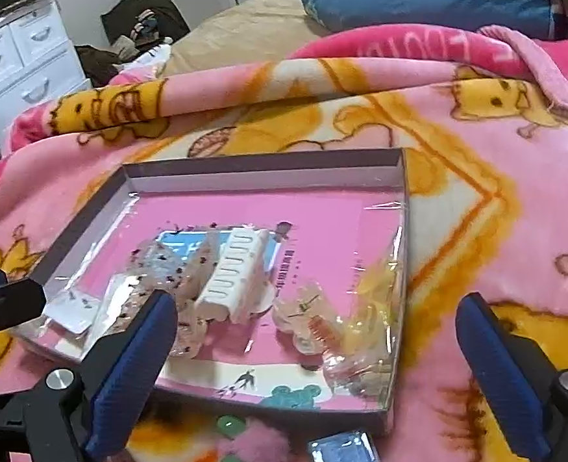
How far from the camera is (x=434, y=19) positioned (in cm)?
49.4

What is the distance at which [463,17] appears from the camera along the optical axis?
0.469 meters

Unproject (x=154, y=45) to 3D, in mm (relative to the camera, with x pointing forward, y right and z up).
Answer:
(1764, -664, 907)

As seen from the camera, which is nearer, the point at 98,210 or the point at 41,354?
the point at 41,354

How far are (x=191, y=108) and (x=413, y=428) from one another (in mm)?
465

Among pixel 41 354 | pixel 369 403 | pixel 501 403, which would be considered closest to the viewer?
pixel 501 403

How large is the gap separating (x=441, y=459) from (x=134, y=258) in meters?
0.237

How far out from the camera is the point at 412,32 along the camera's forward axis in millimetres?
455

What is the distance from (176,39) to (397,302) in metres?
2.230

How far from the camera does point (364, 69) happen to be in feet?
1.499

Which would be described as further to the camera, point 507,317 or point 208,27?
point 208,27

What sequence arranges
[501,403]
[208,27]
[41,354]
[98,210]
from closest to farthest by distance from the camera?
1. [501,403]
2. [41,354]
3. [98,210]
4. [208,27]

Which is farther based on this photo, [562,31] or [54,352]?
[562,31]

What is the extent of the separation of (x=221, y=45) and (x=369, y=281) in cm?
86.9

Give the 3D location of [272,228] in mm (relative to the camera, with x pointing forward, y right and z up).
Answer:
(337, -9, 2)

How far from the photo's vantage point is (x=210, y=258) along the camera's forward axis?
0.860 ft

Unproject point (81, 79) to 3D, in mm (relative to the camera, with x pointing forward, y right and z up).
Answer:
(1460, -882, 619)

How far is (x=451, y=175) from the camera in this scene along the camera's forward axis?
0.332 meters

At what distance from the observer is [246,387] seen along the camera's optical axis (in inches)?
9.11

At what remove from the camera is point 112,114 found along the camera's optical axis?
520 mm

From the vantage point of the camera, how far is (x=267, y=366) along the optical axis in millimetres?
240

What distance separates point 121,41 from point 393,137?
6.471ft

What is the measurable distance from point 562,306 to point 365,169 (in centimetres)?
20.0
